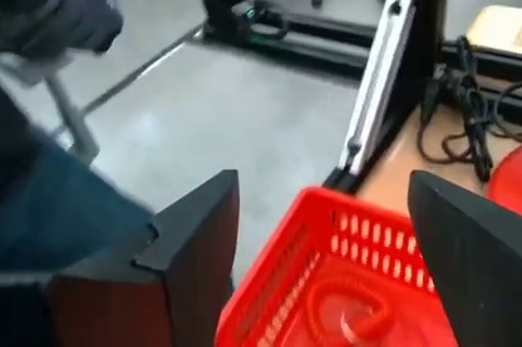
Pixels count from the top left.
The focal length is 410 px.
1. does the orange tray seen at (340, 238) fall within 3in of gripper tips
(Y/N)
N
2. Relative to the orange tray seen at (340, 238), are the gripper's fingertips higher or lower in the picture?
higher
